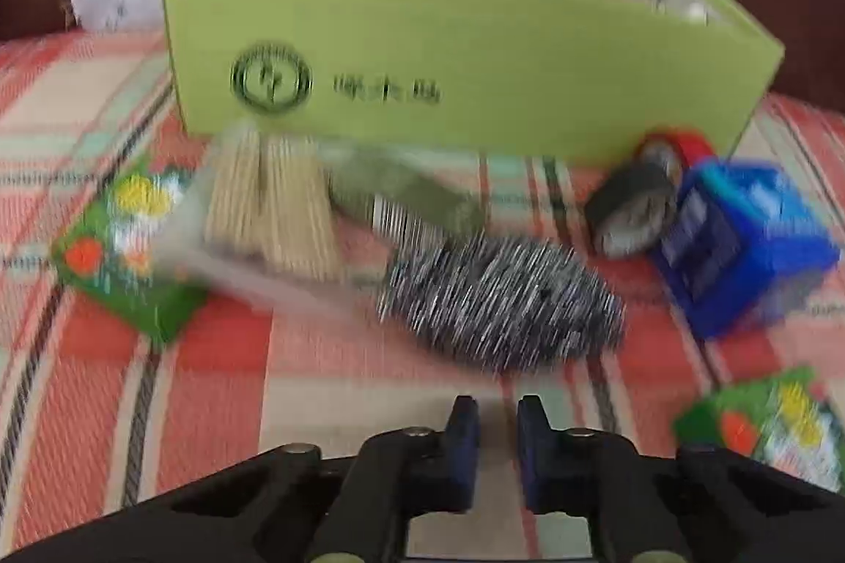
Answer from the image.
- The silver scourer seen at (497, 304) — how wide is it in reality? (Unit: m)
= 0.042
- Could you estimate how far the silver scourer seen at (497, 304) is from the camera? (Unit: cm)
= 16.3
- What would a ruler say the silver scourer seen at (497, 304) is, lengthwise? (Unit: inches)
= 3.1
